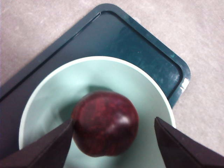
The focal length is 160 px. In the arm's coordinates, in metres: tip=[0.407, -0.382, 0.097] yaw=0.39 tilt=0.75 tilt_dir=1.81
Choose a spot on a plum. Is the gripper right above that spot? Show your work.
Plum: at (104, 123)
Spot straight below the gripper: (115, 122)
Offset right in the image ≈ -0.009 m
Offset up in the image ≈ -0.001 m
Image right, in the arm's axes = (cos(yaw), sin(yaw)) = (cos(0.39), sin(0.39)) = (0.925, 0.380)
Image up, in the arm's axes = (-sin(yaw), cos(yaw)) = (-0.380, 0.925)
Move = offset right × image right + offset up × image up = -0.009 × (0.925, 0.380) + (-0.001) × (-0.380, 0.925) = (-0.008, -0.004) m
New position = tip + move = (0.407, -0.382) + (-0.008, -0.004) = (0.399, -0.386) m
Length of the move = √((-0.008)² + (-0.004)²) = 0.009 m
Lined up (within 0.02 m)? 0.009 < 0.02, so yes
